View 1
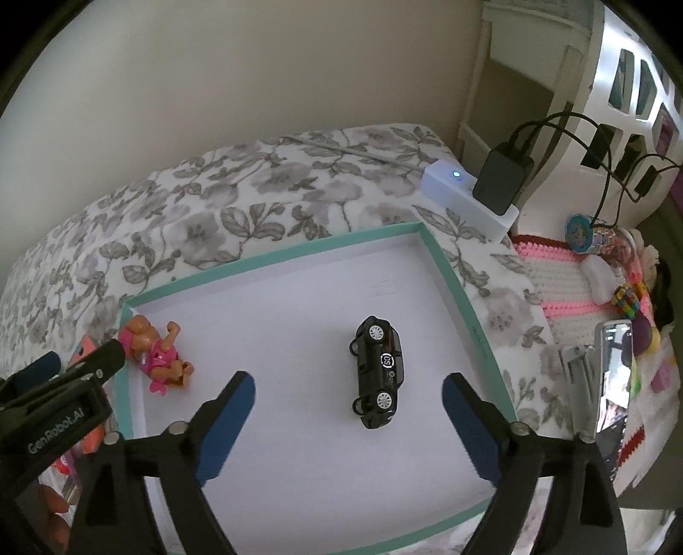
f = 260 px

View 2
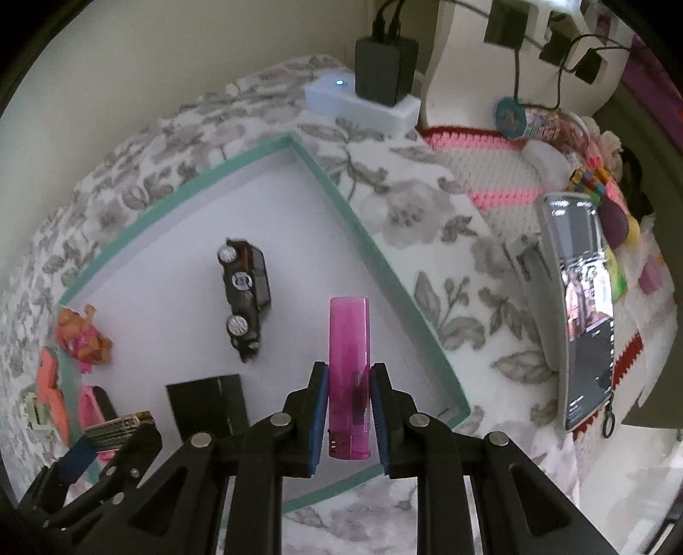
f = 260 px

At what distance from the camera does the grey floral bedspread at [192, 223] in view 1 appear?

0.250 meters

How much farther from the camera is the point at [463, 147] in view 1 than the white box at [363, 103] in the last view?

0.228 meters

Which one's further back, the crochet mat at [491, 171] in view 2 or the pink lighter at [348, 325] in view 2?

The crochet mat

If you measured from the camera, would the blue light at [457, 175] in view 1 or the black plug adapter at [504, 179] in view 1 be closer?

The black plug adapter

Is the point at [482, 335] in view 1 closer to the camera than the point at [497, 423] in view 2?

Nope

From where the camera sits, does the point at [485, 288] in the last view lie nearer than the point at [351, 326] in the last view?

Nope

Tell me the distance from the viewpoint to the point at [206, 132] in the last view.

0.227 meters

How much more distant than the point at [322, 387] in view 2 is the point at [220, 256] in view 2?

0.037 meters

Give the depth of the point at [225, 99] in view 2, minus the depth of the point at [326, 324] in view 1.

0.046 meters

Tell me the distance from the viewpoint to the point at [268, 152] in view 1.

0.326 meters

